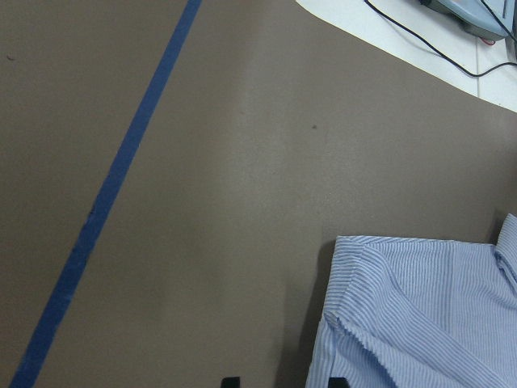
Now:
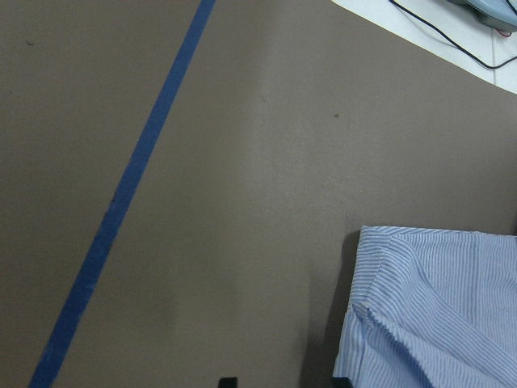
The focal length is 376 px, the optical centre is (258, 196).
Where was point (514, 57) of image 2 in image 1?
[497, 65]
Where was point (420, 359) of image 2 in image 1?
[389, 366]
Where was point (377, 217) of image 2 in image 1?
[353, 226]
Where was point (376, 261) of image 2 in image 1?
[349, 271]
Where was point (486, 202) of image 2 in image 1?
[462, 211]
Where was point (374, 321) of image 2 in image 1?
[344, 330]
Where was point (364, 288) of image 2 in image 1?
[337, 297]
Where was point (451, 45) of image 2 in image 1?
[435, 54]
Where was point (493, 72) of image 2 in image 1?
[477, 80]
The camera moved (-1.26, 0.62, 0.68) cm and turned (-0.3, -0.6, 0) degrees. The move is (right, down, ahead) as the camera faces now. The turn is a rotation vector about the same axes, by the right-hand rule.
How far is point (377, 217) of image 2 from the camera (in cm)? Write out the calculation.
Match in image 1: (353, 226)
Lens distortion: small
Without the rotation = (353, 226) rotated by (0.3, 0.6, 0) degrees = (357, 224)
Shift in x = 357 − 377 = -20 px
Pixels from centre = 357 − 258 = 99 px
Depth = (focal length × move right − pixels from centre × move ahead) ÷ shift = (376 × (-1.26) − 99 × 0.68) ÷ (-20) = (-473.76 − 67.32) ÷ (-20) = -541.08 ÷ (-20) = 27.1 cm
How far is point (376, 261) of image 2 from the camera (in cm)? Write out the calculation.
Match in image 1: (349, 271)
Lens distortion: small
Without the rotation = (349, 271) rotated by (0.3, 0.6, 0) degrees = (353, 269)
Shift in x = 353 − 376 = -23 px
Pixels from centre = 353 − 258 = 95 px
Depth = (focal length × move right − pixels from centre × move ahead) ÷ shift = (376 × (-1.26) − 95 × 0.68) ÷ (-23) = (-473.76 − 64.6) ÷ (-23) = -538.36 ÷ (-23) = 23.4 cm
